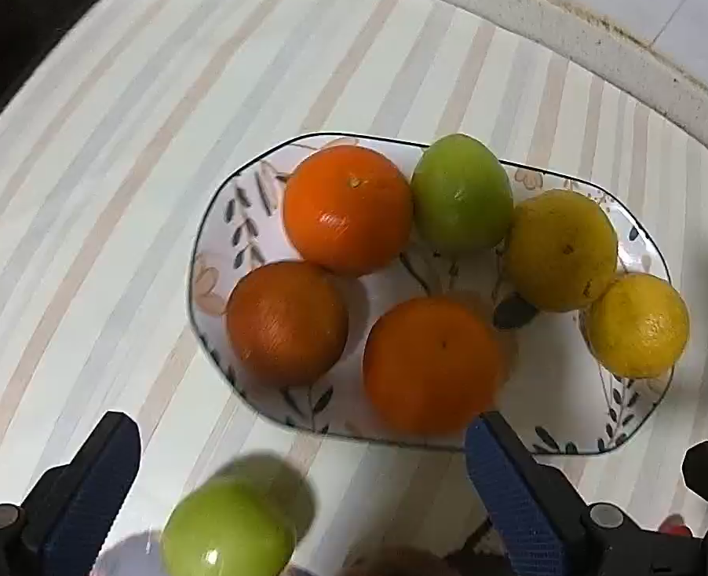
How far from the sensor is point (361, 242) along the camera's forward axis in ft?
0.716

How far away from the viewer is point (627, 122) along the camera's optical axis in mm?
328

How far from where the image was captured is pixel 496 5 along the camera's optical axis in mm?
324

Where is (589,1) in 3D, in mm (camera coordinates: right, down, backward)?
(187, -216, -291)

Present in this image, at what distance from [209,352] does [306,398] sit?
51 millimetres

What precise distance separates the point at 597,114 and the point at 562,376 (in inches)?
8.26

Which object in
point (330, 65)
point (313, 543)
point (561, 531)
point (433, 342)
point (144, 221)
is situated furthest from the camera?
point (330, 65)

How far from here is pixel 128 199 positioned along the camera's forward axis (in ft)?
0.870

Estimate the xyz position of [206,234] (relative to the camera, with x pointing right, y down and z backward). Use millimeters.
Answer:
(-74, -27, -234)

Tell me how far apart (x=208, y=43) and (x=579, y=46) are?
0.289 m

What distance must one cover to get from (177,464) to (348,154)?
0.583 feet

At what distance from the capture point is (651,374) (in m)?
0.218

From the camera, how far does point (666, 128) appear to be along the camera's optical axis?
33.3 centimetres

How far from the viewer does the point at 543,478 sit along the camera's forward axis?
85mm

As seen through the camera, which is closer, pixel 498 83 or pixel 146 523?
pixel 146 523

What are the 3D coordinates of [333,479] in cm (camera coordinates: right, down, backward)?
(-0.9, 9.7, -23.2)

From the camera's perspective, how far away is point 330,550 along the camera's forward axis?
0.221 m

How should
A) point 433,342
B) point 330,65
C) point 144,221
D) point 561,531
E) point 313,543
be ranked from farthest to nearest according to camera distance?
point 330,65
point 144,221
point 313,543
point 433,342
point 561,531

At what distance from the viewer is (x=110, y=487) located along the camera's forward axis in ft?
0.284

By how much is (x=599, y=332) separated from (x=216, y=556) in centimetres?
21.0

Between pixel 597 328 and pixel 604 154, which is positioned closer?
pixel 597 328

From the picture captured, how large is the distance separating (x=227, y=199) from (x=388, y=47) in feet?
0.579
